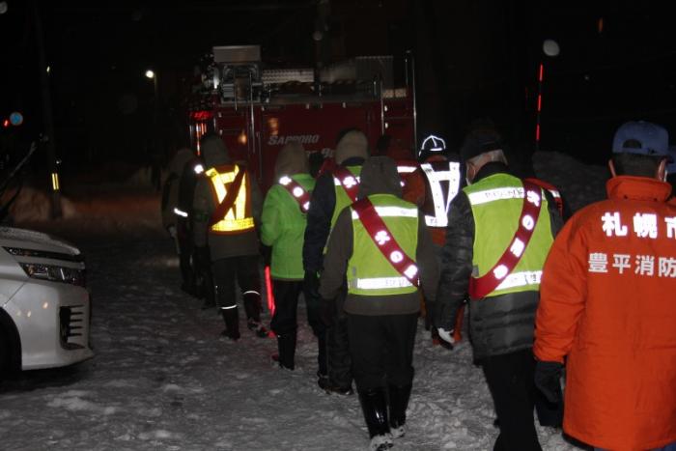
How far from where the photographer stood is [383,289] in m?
5.43

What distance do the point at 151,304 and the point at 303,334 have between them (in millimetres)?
2624

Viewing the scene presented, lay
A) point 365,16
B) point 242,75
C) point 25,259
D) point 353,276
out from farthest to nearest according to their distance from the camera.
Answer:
point 365,16 > point 242,75 > point 25,259 > point 353,276

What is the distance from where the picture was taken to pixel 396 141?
41.9 ft

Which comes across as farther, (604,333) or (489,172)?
(489,172)

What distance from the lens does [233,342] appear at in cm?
889

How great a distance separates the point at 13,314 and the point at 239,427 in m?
1.88

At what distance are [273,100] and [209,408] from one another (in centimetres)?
658

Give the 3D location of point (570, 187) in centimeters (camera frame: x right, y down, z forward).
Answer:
(417, -68, 1614)

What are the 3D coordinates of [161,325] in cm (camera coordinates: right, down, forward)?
(-191, 109, 975)

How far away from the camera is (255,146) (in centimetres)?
1223

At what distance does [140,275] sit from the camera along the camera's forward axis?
13352 mm

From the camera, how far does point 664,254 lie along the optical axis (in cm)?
340

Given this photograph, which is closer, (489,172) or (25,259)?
(489,172)

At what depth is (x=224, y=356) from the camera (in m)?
8.26

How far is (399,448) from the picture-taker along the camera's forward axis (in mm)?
5578

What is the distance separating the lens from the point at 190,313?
10.5m

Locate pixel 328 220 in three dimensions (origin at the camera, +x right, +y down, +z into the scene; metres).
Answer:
(-0.07, -0.03, 6.43)

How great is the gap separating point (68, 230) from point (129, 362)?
44.0 feet

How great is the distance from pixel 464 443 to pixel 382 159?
6.10 ft

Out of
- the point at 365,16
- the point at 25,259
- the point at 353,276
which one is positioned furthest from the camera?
the point at 365,16

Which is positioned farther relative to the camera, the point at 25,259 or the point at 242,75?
the point at 242,75

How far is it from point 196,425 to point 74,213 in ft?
65.1
